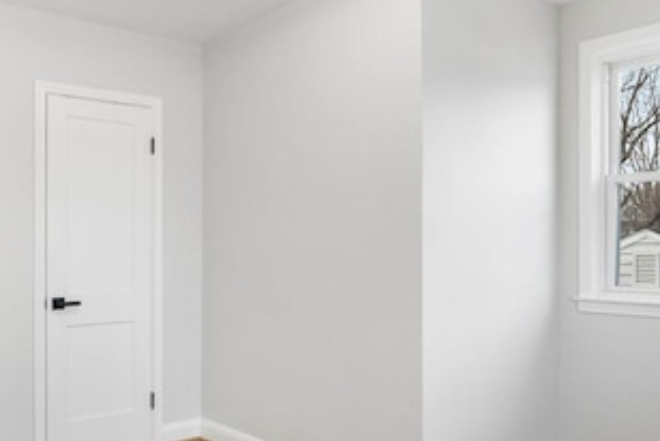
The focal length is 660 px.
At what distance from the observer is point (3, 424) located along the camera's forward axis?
331 centimetres

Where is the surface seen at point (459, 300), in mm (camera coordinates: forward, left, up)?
(3105, -590, -377)

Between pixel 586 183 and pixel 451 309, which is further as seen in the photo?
pixel 586 183

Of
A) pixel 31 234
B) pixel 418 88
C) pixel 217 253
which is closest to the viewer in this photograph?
pixel 418 88

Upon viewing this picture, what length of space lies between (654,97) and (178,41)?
2.71 m

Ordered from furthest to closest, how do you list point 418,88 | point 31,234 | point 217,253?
1. point 217,253
2. point 31,234
3. point 418,88

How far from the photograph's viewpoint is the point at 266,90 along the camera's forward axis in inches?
147

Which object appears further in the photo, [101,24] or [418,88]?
[101,24]

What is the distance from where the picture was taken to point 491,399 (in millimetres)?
3279

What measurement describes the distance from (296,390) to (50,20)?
8.00 ft

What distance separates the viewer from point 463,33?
3186mm

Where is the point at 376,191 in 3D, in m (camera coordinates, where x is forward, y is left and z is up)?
(3.11, -0.20, 0.13)

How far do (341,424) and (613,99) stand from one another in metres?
2.25

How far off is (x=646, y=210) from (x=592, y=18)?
1054 mm

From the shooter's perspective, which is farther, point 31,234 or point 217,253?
point 217,253

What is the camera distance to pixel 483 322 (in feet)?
10.6

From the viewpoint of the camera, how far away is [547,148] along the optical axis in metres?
3.71

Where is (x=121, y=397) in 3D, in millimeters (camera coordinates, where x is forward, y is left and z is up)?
(3801, 1251, -1058)

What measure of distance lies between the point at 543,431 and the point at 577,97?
180 cm

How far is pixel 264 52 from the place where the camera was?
12.3 feet

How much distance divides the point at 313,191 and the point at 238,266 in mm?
802

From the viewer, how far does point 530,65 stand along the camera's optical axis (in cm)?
360

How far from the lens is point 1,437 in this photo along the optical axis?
3.29 meters
